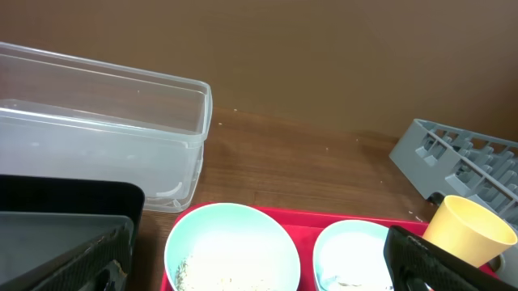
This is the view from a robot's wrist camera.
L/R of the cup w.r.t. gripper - right
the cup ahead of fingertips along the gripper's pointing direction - 15.0 centimeters
